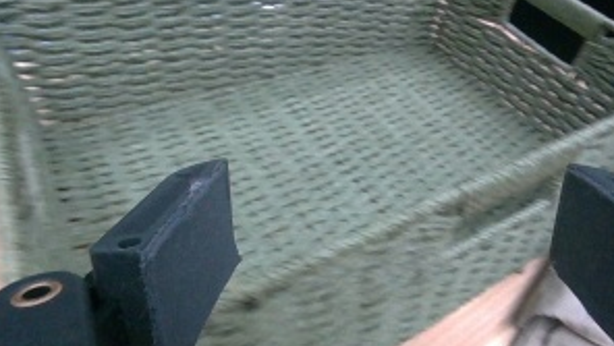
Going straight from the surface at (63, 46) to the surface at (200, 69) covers 9.5 centimeters.
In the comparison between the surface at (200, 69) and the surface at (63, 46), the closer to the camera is the surface at (63, 46).
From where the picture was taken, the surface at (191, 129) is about 36.0 centimeters away.
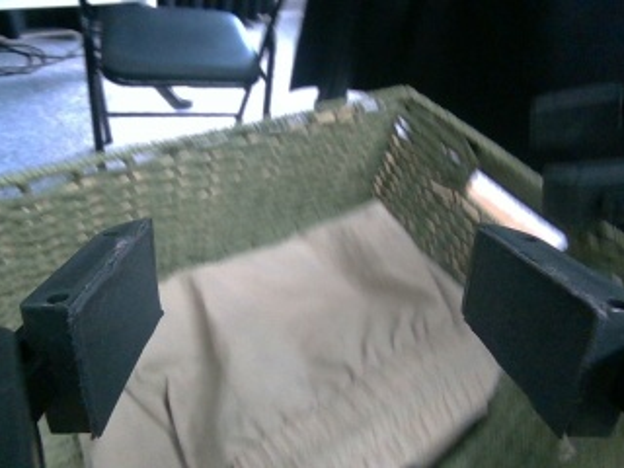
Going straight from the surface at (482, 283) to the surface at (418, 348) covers 19.0 centimeters.
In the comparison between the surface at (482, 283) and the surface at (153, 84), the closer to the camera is the surface at (482, 283).
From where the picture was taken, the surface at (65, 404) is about 6.6 centimeters away.
